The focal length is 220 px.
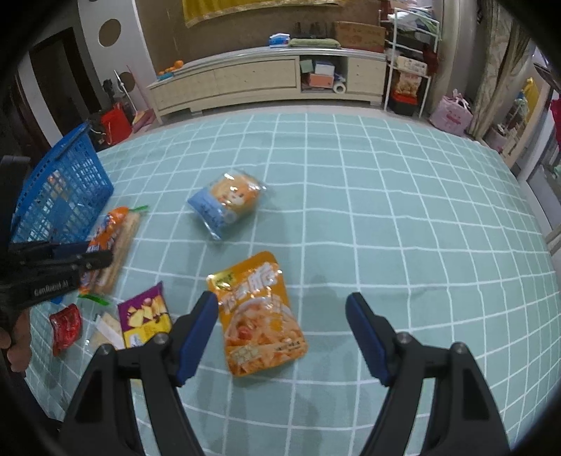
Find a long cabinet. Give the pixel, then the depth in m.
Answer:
(263,77), 1.123 m

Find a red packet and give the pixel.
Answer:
(65, 328)

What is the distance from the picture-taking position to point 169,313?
0.528 feet

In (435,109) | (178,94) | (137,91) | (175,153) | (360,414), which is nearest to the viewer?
(360,414)

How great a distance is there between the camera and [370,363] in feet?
0.24

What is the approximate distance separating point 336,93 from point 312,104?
0.631 feet

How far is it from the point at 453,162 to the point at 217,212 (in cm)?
34.4

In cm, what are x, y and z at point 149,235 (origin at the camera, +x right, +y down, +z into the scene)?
(-15.0, -0.3, 21.0)

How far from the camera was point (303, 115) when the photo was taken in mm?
317

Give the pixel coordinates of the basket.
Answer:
(63, 196)

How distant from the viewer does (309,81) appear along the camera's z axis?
3.770 ft

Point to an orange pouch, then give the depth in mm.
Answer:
[259, 316], 146 mm

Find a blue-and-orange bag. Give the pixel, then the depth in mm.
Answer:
(224, 200), 192 mm

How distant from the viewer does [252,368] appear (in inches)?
4.86

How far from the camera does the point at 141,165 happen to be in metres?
0.30

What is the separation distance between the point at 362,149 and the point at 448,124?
1438 millimetres

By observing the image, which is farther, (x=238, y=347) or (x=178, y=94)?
(x=178, y=94)

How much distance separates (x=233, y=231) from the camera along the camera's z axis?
7.93 inches

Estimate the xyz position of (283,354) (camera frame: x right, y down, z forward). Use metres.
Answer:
(0.001, 0.080, 0.132)

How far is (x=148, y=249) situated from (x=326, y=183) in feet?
0.68

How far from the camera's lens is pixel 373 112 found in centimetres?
117.6

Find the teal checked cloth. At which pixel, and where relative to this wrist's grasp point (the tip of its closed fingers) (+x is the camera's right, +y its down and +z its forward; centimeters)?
(403, 228), offset (11.8, -4.6, 5.7)

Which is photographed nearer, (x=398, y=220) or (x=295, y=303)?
(x=295, y=303)
